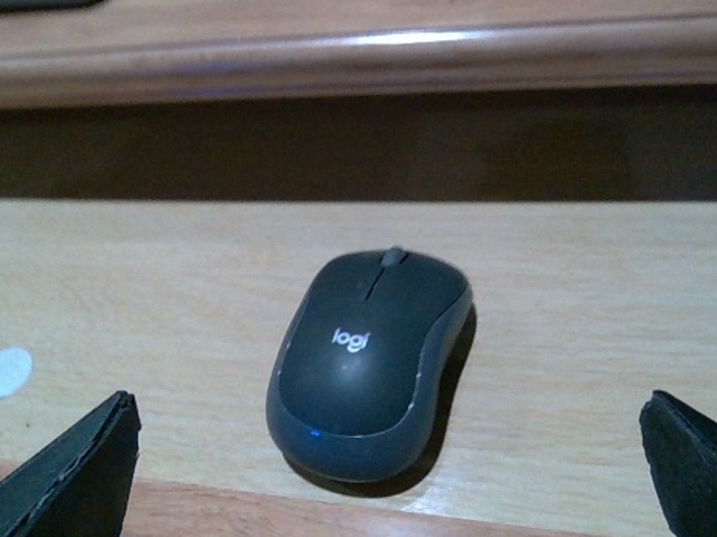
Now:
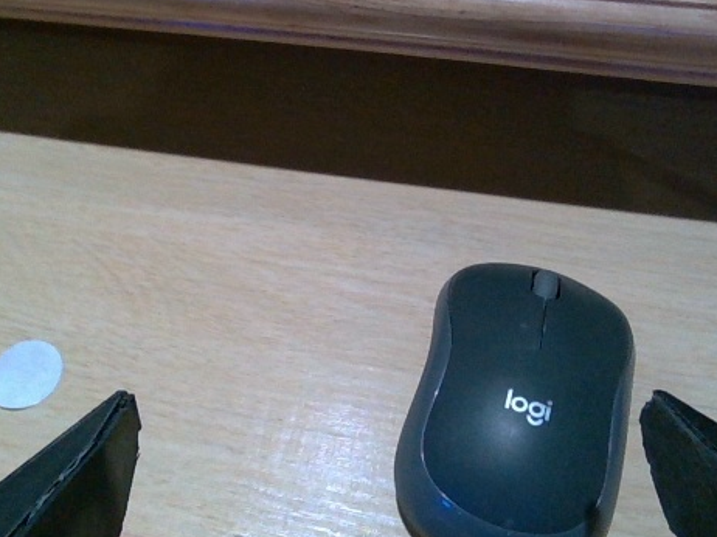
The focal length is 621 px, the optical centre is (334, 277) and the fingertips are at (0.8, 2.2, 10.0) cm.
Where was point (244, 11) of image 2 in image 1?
[154, 80]
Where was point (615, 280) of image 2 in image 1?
[480, 256]
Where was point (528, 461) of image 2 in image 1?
[350, 381]
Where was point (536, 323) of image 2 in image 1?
[369, 282]
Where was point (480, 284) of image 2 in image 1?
[336, 264]
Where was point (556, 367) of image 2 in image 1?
[376, 309]
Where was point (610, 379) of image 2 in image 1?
[428, 316]
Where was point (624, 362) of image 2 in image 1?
[451, 306]
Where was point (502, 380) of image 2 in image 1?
[334, 324]
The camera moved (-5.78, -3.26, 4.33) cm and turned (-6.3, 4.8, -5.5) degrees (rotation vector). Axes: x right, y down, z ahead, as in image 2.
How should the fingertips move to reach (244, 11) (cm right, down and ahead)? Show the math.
Same point in image 1: (154, 80)
Lens distortion: small
With the camera's turn undone = (154, 80) rotated by (6.3, -4.8, 5.5) degrees = (111, -26)
Parallax in x = 111 - 244 = -133 px
Pixels from centre = 111 - 334 = -223 px
Depth = (focal length * move right - pixels from centre * move ahead) / parallax = (621 * (-5.78) - (-223) * 4.33) / (-133) = (-3589.38 - (-965.59)) / (-133) = -2623.79 / (-133) = 19.7 cm
Right of the camera = (x - centre x) * depth / focal length = (244 - 334) * 19.7 / 621 = -2.9 cm
Down from the camera = (y - centre y) * depth / focal length = (11 - 277) * 19.7 / 621 = -8.4 cm
From the fingertips = (right, down, depth) - fingertips = (-2.9, -8.4, 19.7) - (0.8, 2.2, 10.0) = (-3.7, -10.6, 9.7) cm
Would the fingertips close on that exact spot? no
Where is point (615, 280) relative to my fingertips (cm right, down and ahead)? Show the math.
Same point in image 1: (480, 256)
Lens distortion: small
With the camera's turn undone = (480, 256) rotated by (6.3, -4.8, 5.5) degrees = (432, 200)
Parallax in x = 432 - 615 = -183 px
Pixels from centre = 432 - 334 = 98 px
Depth = (focal length * move right - pixels from centre * move ahead) / parallax = (621 * (-5.78) - 98 * 4.33) / (-183) = (-3589.38 - 424.34) / (-183) = -4013.72 / (-183) = 21.9 cm
Right of the camera = (x - centre x) * depth / focal length = (615 - 334) * 21.9 / 621 = 9.9 cm
Down from the camera = (y - centre y) * depth / focal length = (280 - 277) * 21.9 / 621 = 0.1 cm
From the fingertips = (right, down, depth) - fingertips = (9.9, 0.1, 21.9) - (0.8, 2.2, 10.0) = (9.1, -2.1, 11.9) cm
Would the fingertips close on that exact spot? no
